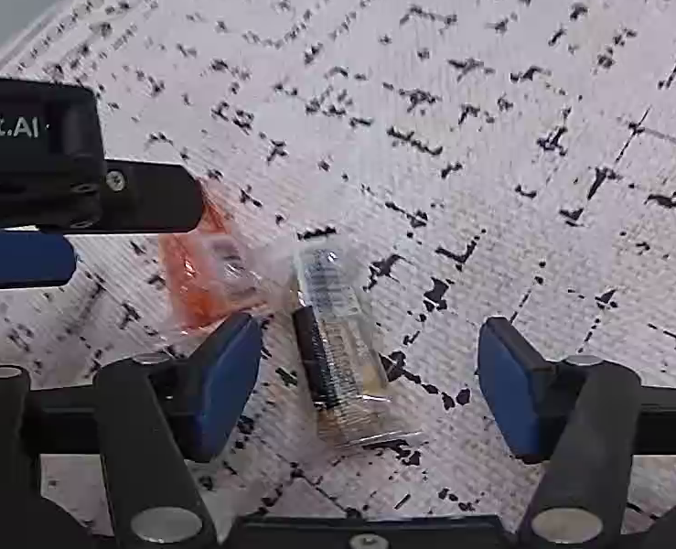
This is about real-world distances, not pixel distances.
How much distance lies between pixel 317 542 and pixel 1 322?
22.5cm

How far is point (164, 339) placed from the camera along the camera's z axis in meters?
0.21

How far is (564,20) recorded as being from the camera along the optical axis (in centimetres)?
21.5

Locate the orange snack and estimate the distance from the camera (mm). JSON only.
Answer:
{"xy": [202, 283], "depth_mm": 201}

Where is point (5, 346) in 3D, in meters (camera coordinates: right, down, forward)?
(-0.126, 0.031, 0.237)

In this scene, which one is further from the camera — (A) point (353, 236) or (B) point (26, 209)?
(A) point (353, 236)

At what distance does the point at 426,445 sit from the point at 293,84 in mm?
146

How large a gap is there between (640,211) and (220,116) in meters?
0.16

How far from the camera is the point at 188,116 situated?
0.862ft

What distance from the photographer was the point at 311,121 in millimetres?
233

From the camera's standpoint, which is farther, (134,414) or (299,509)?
(299,509)

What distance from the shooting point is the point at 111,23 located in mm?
331

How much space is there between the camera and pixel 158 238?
0.759 feet

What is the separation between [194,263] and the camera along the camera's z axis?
205 millimetres

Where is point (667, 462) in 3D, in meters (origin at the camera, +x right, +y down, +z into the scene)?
(0.067, 0.041, 0.126)

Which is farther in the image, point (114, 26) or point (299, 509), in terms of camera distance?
point (114, 26)

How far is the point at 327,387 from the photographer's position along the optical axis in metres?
0.16

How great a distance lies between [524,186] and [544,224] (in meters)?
0.01
